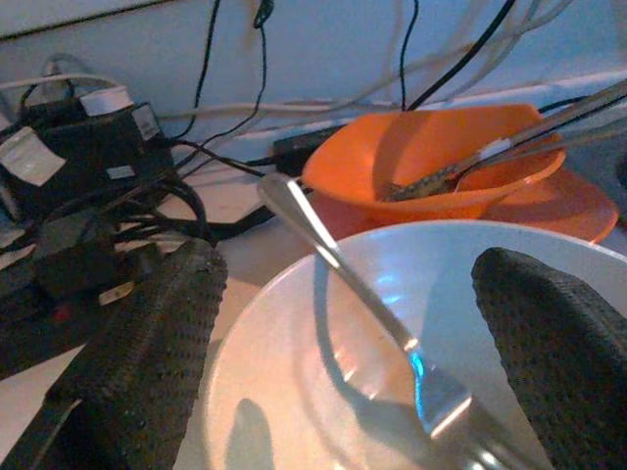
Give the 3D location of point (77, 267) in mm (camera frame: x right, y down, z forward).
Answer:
(-157, 22, 265)

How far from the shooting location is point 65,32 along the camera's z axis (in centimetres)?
45.5

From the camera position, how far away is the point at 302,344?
17.4 cm

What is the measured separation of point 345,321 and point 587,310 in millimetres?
127

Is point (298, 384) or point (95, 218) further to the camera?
point (95, 218)

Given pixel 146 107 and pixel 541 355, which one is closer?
pixel 541 355

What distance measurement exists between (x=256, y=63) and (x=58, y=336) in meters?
0.333

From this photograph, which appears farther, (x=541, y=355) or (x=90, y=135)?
(x=90, y=135)

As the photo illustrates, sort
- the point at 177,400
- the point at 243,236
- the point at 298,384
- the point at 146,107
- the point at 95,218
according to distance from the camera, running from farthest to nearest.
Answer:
the point at 146,107
the point at 243,236
the point at 95,218
the point at 298,384
the point at 177,400

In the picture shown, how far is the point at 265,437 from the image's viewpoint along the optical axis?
140mm

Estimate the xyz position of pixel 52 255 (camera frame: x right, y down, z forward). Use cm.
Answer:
(-17.0, 1.4, 25.8)

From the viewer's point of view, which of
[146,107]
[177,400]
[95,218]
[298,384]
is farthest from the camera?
[146,107]

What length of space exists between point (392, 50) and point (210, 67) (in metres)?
0.205

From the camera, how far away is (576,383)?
0.065m

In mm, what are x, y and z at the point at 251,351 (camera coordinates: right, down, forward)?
(-24, 46, 156)

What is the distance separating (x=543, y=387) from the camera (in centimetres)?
7.4

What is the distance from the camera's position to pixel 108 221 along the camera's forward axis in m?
0.288

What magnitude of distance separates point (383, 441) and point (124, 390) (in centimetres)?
13.1

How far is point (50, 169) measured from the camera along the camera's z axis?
38.8cm

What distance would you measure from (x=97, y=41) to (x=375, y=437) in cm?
50.8

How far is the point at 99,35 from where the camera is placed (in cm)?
45.3

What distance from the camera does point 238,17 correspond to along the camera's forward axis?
0.418 meters

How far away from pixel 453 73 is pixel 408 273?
0.315 metres
